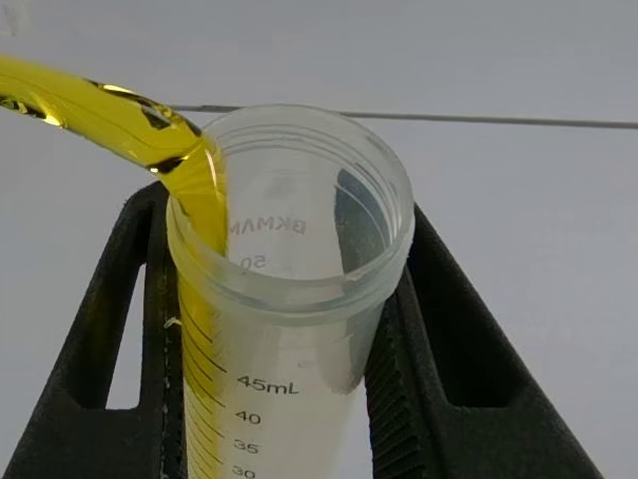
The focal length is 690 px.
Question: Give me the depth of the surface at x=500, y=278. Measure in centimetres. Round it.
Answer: About 38 centimetres.

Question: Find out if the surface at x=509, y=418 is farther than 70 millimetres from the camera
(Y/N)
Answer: Y.

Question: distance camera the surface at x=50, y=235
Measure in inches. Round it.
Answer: About 14 inches.

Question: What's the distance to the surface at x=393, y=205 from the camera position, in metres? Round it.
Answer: About 0.14 metres.

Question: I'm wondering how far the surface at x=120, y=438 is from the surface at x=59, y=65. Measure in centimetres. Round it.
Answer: About 35 centimetres.

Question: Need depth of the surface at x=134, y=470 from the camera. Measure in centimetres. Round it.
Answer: About 10 centimetres.

